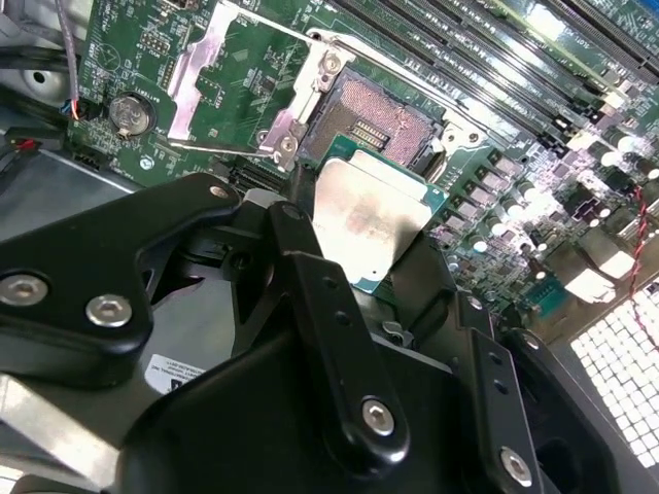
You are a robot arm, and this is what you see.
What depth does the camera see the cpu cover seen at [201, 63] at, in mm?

151 millimeters, roughly.

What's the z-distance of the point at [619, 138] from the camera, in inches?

That's 8 inches.

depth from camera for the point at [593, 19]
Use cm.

I'd say 18 centimeters.

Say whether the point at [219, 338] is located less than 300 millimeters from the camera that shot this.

Yes

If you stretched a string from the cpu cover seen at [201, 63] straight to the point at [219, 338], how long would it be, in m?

approx 0.12 meters

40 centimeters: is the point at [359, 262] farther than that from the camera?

No

